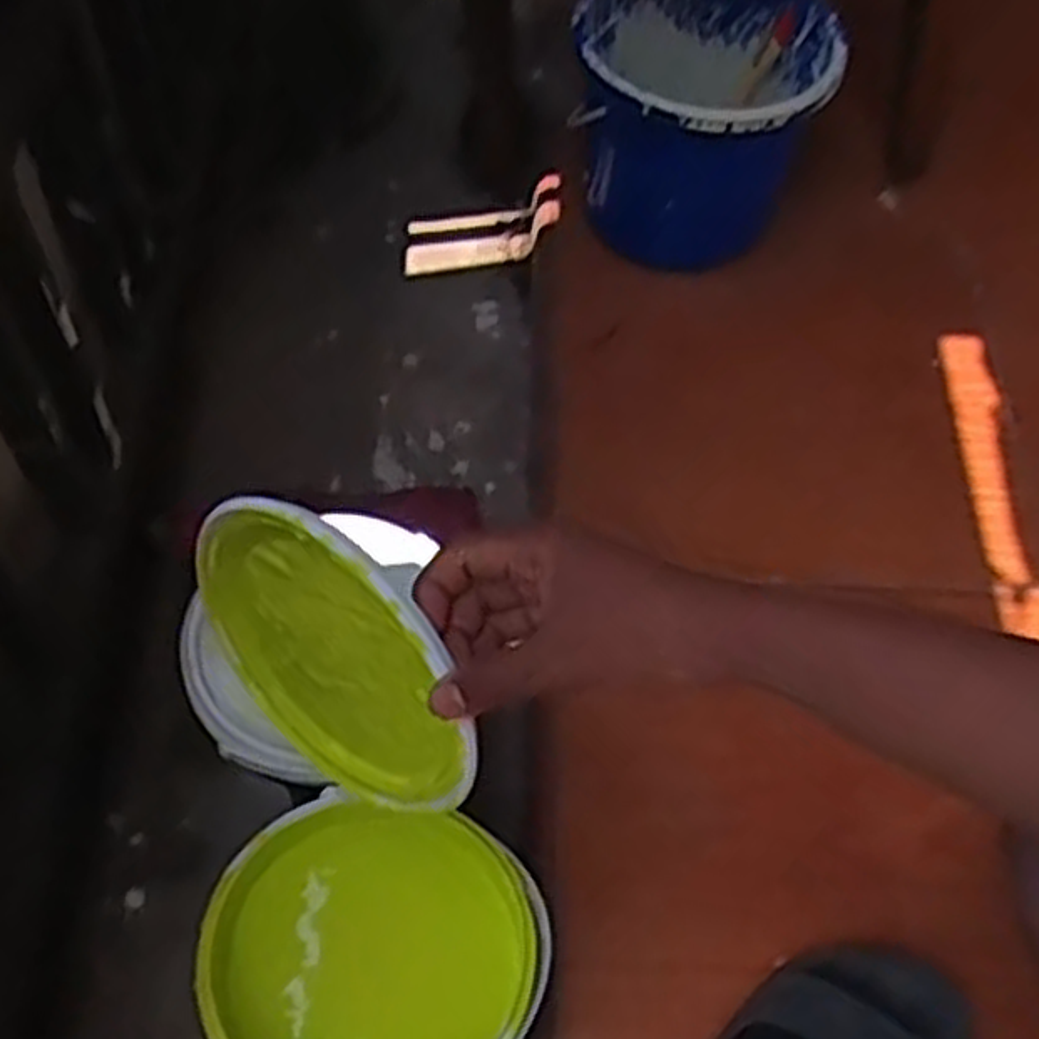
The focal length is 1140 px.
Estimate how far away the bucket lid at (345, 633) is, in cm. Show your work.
Edges: (299, 505), (299, 784)
True size ≈ 13.5 cm
Size in pixels = 784 - 505 = 279 px
Depth = focal length * true size / size in pixels = 1140 * 13.5 / 279 = 55.2 cm
